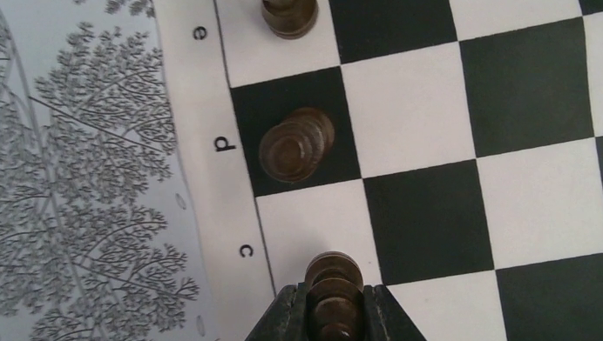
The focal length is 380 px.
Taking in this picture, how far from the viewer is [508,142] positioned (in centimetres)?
11.5

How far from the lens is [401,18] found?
117mm

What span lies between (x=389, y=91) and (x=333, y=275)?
2.36 inches

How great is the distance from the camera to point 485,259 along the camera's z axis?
0.391ft

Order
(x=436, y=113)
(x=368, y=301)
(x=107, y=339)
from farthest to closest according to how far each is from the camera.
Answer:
(x=107, y=339) > (x=436, y=113) > (x=368, y=301)

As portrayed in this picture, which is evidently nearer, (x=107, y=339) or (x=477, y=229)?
(x=477, y=229)

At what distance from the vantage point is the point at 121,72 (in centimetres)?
13.4

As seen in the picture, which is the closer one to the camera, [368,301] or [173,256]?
[368,301]

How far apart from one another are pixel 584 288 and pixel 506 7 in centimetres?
9.3

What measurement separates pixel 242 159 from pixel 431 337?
8.7cm

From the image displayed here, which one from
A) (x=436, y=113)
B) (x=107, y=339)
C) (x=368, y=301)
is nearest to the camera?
(x=368, y=301)

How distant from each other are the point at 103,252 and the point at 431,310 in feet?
0.385

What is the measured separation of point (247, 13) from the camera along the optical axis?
0.408 ft

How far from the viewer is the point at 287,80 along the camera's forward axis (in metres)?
0.123

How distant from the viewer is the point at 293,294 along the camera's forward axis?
0.280ft

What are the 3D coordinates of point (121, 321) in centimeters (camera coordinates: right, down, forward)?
(-6.5, 5.5, 14.1)

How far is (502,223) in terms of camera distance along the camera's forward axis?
11.7cm

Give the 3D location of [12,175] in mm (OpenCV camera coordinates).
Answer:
(-105, 2, 143)

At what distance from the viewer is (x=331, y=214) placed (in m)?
0.126

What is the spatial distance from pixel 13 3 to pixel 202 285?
11.9 cm

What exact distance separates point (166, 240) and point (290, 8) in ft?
0.290

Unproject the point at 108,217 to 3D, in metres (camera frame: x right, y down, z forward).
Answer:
(-0.069, 0.017, 0.139)

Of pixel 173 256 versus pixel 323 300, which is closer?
pixel 323 300
